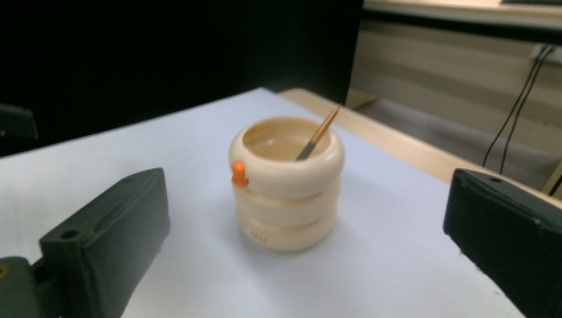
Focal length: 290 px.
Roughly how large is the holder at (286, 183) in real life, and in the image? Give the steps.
True size: about 12.7 cm
Edge pixels: (287, 117), (287, 251)
Apparent size = 251 - 117 = 134 px
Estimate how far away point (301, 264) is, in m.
0.260
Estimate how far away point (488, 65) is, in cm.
116.5
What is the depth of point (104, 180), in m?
0.367
